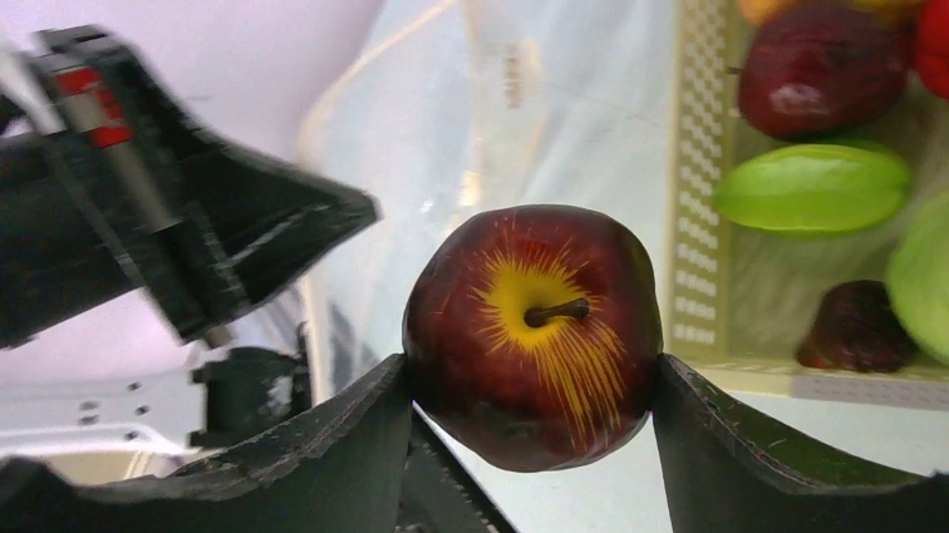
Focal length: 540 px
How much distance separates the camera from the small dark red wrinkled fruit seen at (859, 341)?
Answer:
~26.5 centimeters
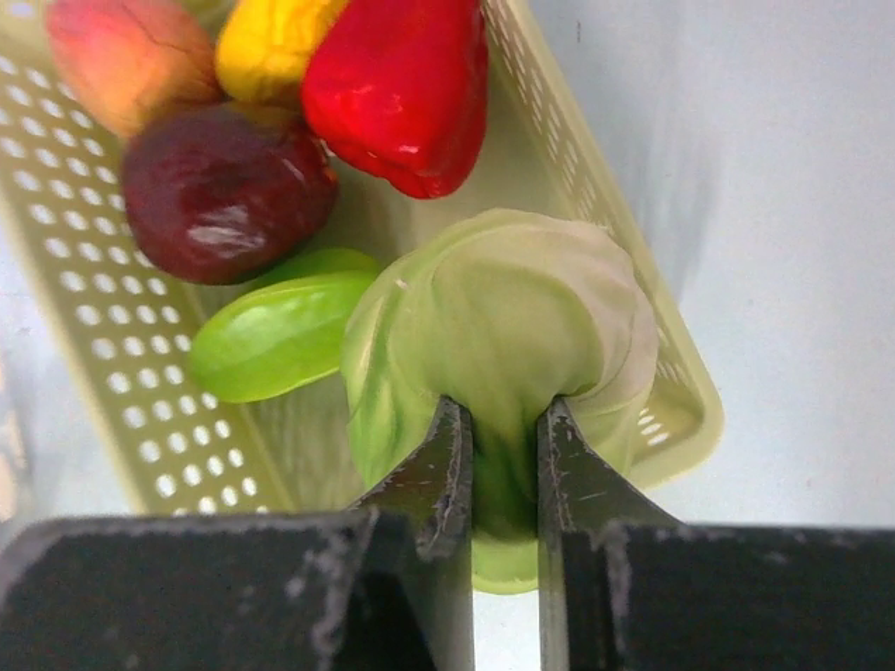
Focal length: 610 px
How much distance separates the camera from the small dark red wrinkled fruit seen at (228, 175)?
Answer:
~23.5 centimeters
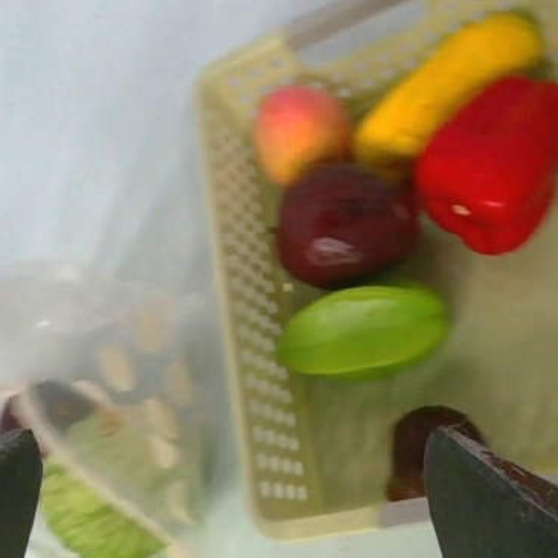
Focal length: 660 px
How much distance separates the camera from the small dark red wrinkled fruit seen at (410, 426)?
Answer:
~34.9 centimeters
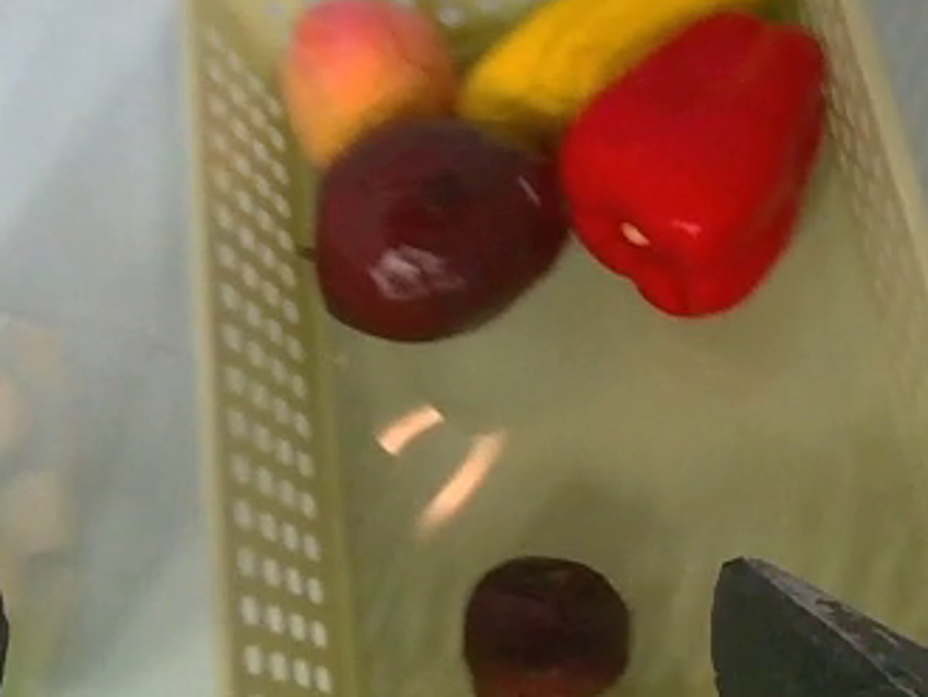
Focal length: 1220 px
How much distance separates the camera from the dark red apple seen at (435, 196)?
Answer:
~38.1 centimeters
